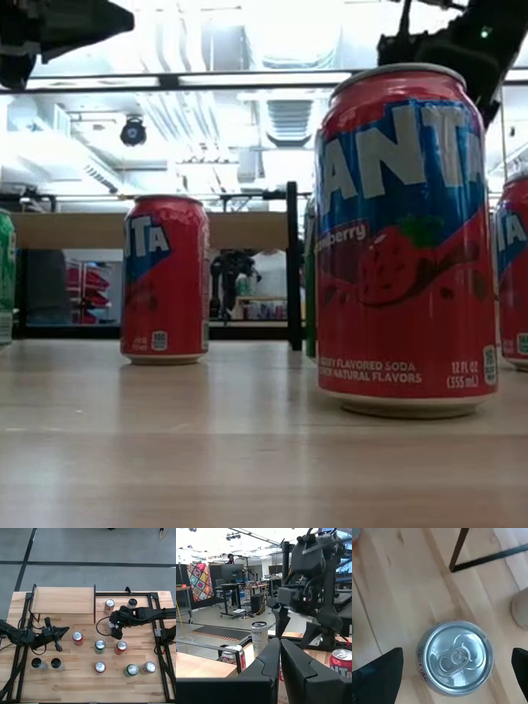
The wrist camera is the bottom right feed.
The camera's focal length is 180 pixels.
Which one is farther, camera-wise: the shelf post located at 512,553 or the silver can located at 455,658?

the shelf post

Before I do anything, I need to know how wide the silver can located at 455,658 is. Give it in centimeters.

5.8 cm

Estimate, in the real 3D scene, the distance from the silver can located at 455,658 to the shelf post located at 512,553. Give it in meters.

0.238 m

